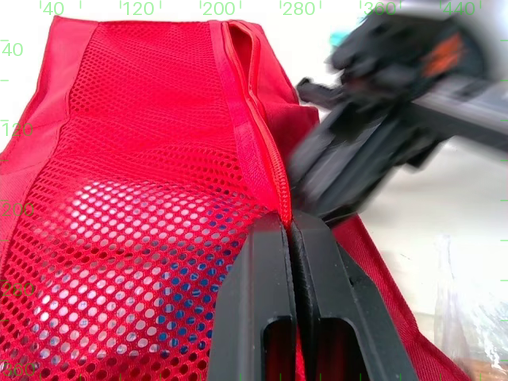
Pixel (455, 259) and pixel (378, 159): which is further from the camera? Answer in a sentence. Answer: The farther one is pixel (455, 259).
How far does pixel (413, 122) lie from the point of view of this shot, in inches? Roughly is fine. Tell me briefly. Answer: Looks like 4 inches.
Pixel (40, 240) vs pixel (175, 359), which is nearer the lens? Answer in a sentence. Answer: I'd say pixel (175, 359).
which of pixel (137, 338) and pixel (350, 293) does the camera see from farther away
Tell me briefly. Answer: Probably pixel (137, 338).
